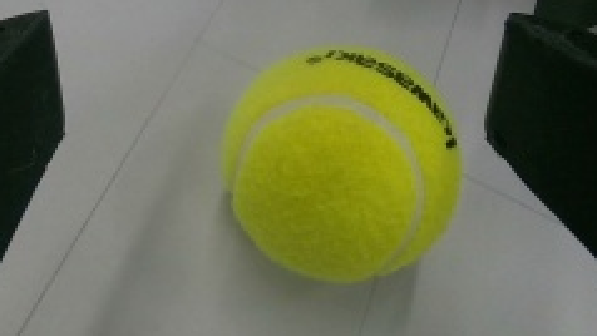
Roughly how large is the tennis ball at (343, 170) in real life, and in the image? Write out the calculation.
Real size ≈ 6.2 cm
Edges: (304, 51), (378, 275)
Apparent size = √((378 − 304)² + (275 − 51)²) = 236 px
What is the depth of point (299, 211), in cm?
13.4
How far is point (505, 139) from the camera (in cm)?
9.6
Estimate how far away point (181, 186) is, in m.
0.183
